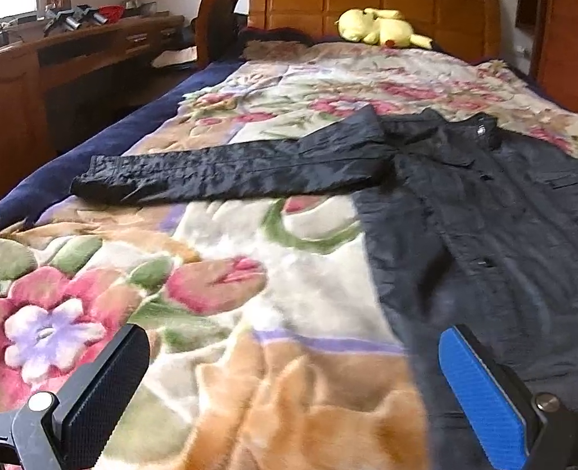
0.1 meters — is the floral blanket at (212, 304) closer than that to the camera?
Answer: no
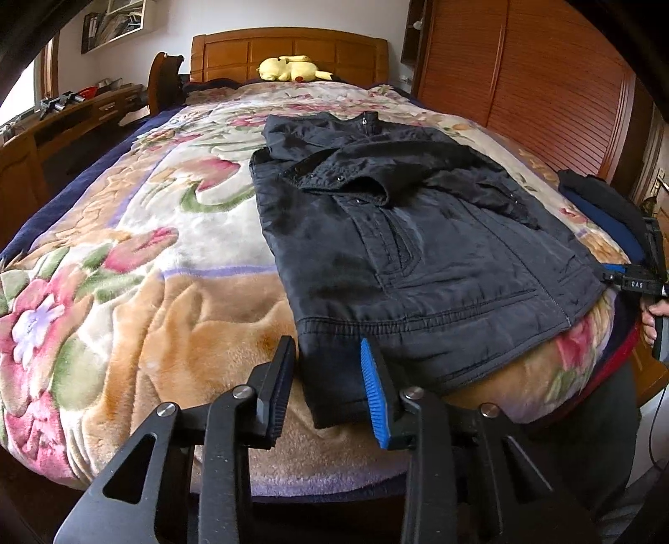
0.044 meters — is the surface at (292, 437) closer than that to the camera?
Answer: no
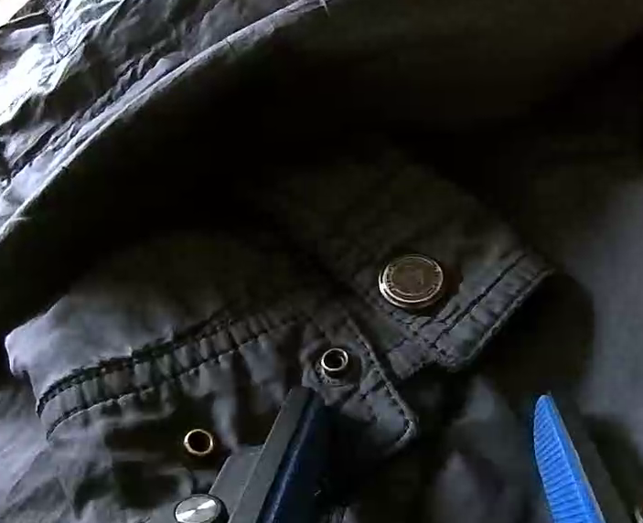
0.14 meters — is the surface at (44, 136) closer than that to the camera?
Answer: no
